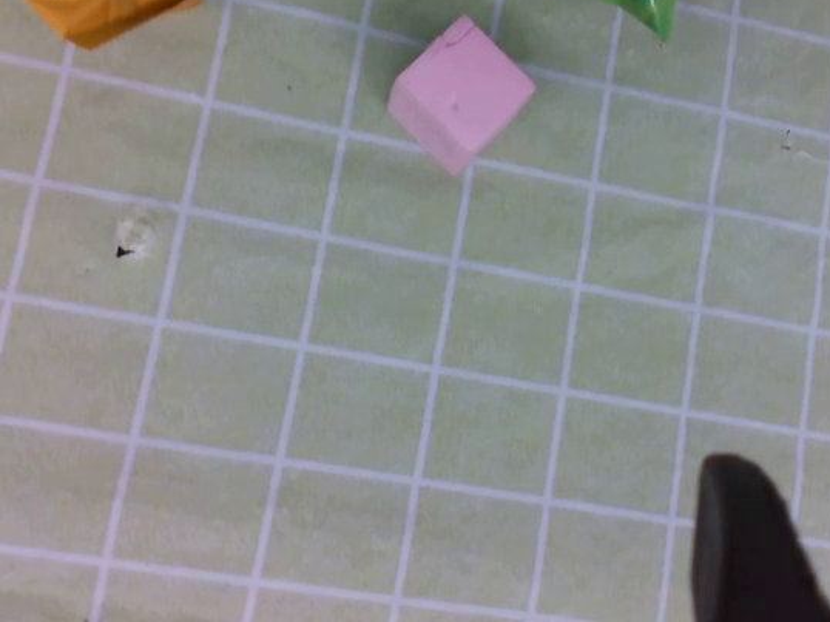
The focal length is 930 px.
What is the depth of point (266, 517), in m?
0.32
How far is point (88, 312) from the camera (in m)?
0.31
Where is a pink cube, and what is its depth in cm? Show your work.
Position in the image: (460, 93)
Endpoints: (416, 138), (501, 53)
Size in the image = √((501 − 416)² + (138 − 53)²) = 120 px
True size ≈ 4.4 cm
Depth = focal length × true size / size in the image = 930 × 4.4 / 120 = 34.1 cm
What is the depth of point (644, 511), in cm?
34.3
